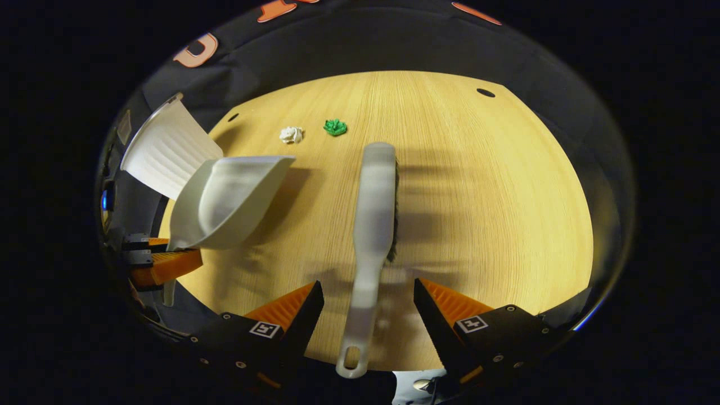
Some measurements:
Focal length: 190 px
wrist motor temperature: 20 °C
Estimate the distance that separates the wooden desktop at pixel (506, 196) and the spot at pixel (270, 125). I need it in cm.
50.4
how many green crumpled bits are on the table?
There is one green crumpled bit.
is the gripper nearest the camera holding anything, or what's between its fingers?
brush handle between the open fingers
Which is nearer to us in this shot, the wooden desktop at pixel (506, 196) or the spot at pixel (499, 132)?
wooden desktop at pixel (506, 196)
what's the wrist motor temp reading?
20 °C
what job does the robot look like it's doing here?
sweeping up bits off a table
